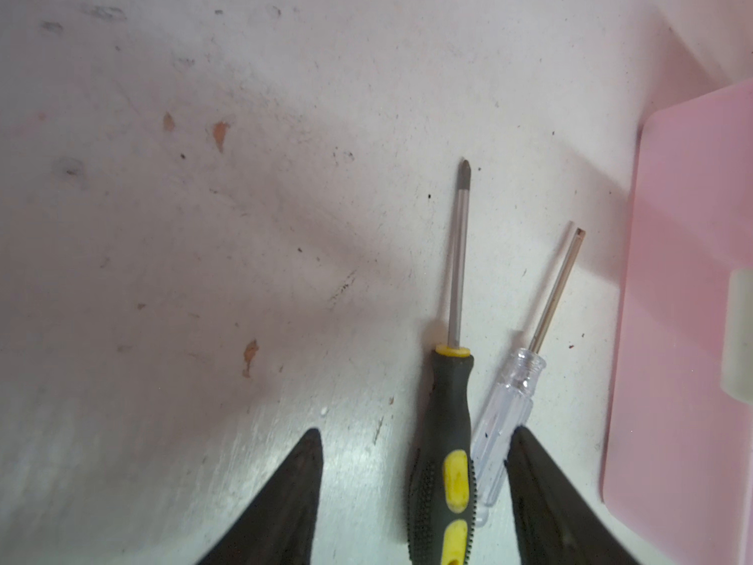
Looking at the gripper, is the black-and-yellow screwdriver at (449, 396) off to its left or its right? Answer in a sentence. I'm going with right.
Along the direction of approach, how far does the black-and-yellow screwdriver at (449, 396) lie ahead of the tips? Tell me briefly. 3.3 centimetres.
